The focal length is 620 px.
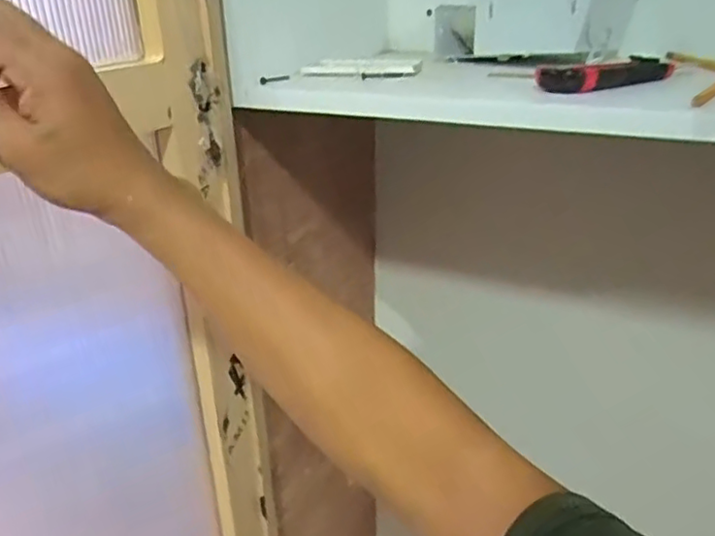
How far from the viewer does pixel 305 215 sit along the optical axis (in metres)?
0.79

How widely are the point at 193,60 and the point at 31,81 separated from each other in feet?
0.75

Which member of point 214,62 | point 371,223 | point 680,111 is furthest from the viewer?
point 371,223

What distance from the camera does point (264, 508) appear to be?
770 millimetres

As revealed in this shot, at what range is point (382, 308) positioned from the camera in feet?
3.51

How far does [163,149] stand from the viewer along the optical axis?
21.49 inches

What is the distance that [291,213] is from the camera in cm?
76.1

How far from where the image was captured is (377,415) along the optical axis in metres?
0.35

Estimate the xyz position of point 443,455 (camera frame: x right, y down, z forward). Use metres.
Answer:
(0.048, 0.103, 0.344)

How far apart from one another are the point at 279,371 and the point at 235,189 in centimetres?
29.0

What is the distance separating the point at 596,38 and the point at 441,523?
0.51 meters

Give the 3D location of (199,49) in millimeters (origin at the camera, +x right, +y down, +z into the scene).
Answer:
(-137, -189, 540)

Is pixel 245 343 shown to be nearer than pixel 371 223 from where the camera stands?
Yes

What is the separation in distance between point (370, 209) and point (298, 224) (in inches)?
8.18

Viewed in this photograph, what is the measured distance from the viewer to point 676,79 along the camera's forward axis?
2.215 ft

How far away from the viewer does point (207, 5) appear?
53.6 cm

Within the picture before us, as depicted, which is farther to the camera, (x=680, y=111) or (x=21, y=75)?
(x=680, y=111)

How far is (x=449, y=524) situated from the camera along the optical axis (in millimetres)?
343

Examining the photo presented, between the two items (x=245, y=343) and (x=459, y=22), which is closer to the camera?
(x=245, y=343)

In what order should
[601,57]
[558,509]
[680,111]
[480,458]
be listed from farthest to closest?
1. [601,57]
2. [680,111]
3. [480,458]
4. [558,509]

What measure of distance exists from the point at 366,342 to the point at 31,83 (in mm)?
229

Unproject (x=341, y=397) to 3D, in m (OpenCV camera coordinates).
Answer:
(-0.010, 0.074, 0.355)

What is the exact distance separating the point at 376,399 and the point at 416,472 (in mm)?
45
